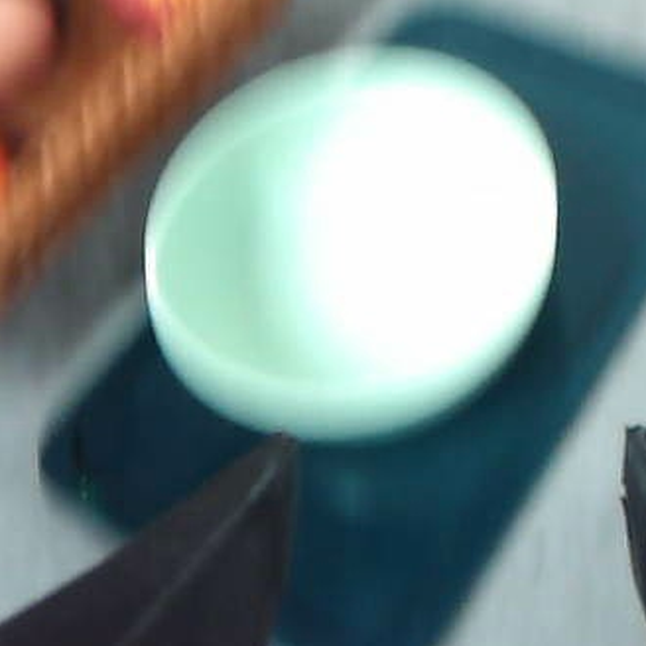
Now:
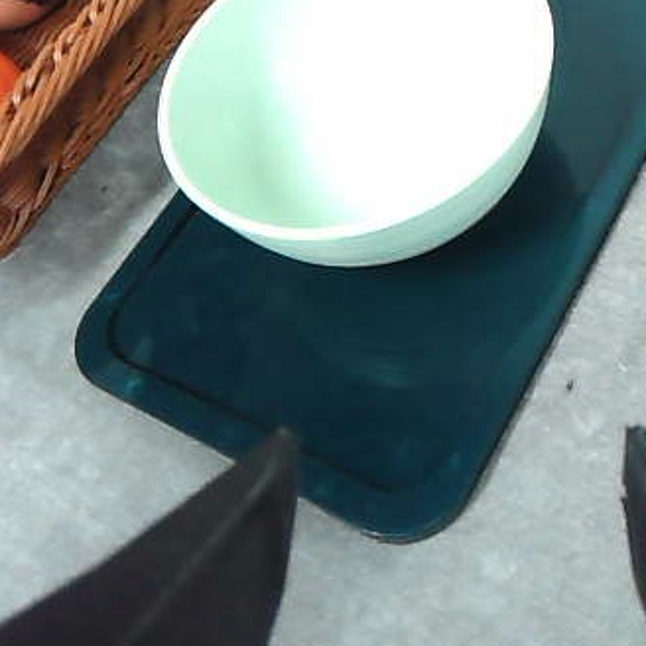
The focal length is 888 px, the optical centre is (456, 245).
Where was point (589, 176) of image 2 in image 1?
[578, 339]
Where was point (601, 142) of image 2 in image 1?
[592, 303]
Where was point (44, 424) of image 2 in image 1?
[1, 541]
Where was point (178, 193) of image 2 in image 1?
hidden
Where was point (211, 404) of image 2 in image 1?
hidden
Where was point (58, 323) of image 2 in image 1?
[23, 429]
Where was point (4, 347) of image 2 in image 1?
out of view
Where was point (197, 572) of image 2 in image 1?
on the gripper
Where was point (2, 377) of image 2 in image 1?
out of view
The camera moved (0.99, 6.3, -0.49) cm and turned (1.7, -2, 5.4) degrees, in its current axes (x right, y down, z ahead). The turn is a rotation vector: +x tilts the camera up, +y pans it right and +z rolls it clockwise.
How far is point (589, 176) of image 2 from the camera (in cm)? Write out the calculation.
Match in image 1: (578, 339)
Lens distortion: small
With the camera's turn undone = (578, 339) rotated by (-1.7, 2, -5.4) degrees = (620, 353)
Shift in y = 353 - 176 = 177 px
Pixels from centre = 353 - 245 = 108 px
Depth = (focal length * move down - pixels from centre * move ahead) / shift = (888 * 6.3 - 108 * (-0.49)) / 177 = (5594.4 - (-52.92)) / 177 = 5647.32 / 177 = 31.9 cm
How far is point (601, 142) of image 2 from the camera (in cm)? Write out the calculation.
Match in image 1: (592, 303)
Lens distortion: small
With the camera's turn undone = (592, 303) rotated by (-1.7, 2, -5.4) degrees = (630, 315)
Shift in y = 315 - 142 = 173 px
Pixels from centre = 315 - 245 = 70 px
Depth = (focal length * move down - pixels from centre * move ahead) / shift = (888 * 6.3 - 70 * (-0.49)) / 173 = (5594.4 - (-34.3)) / 173 = 5628.7 / 173 = 32.5 cm
